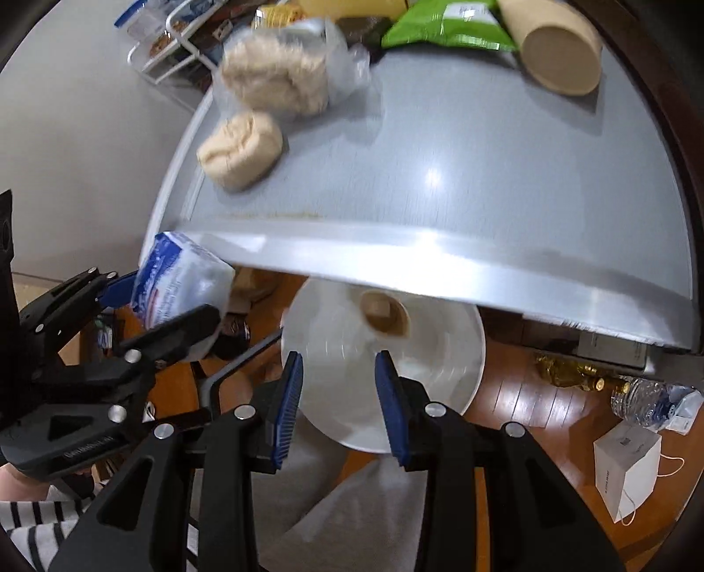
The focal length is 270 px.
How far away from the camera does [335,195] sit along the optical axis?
0.433 feet

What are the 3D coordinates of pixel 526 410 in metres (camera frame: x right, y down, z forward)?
(0.579, 0.352, 0.636)

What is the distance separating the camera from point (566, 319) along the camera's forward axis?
83mm

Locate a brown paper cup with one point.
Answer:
[385, 313]

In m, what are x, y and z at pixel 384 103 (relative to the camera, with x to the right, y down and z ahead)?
(0.027, -0.115, 0.129)

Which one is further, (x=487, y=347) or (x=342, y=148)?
(x=487, y=347)

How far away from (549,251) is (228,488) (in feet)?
0.465

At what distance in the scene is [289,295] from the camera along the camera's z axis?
0.961 metres

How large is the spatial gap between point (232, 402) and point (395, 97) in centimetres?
117.7

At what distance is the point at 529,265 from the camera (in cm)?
9.2

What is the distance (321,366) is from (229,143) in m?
0.360

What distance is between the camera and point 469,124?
0.110m

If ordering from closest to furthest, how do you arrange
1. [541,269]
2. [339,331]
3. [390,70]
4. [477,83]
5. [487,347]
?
1. [541,269]
2. [477,83]
3. [390,70]
4. [339,331]
5. [487,347]

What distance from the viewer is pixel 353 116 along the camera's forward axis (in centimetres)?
13.6

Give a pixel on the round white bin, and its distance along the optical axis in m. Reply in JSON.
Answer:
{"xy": [440, 378], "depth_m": 0.396}

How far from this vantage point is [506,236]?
10.0 cm

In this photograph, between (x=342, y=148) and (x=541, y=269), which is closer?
(x=541, y=269)

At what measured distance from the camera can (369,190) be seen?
0.126 meters

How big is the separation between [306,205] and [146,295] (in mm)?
103
